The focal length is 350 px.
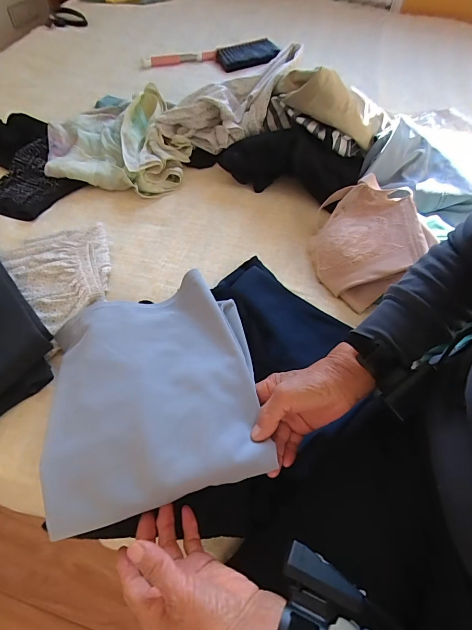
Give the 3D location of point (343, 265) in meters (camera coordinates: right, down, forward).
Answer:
(0.186, -0.085, 0.600)

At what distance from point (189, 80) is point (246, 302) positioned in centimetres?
76.7

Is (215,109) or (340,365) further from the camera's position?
(215,109)

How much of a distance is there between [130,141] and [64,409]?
1.953ft

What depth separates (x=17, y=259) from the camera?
0.581 meters

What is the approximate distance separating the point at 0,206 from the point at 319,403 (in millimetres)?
677

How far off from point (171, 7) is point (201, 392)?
4.067 ft

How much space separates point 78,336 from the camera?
1.561 ft

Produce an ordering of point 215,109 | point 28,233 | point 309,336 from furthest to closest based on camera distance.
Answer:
1. point 215,109
2. point 28,233
3. point 309,336

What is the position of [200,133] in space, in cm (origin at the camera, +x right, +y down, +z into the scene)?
(-7.8, -40.3, 76.9)

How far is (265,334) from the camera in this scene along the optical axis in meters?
0.533

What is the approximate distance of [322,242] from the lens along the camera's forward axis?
63.8 centimetres

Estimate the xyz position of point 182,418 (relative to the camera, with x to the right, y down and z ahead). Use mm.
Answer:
(-62, 119, 402)

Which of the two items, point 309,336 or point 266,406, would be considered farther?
point 309,336

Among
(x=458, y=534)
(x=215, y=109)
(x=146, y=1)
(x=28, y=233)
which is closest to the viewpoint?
(x=458, y=534)

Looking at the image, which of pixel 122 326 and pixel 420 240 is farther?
pixel 420 240

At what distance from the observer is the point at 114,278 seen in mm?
601

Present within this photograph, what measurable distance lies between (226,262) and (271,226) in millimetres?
136

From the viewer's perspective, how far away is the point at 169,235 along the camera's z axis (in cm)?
66.1

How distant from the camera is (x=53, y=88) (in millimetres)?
882

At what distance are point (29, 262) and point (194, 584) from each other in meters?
0.519

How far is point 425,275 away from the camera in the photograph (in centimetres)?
38.9

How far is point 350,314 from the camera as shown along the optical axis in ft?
1.991
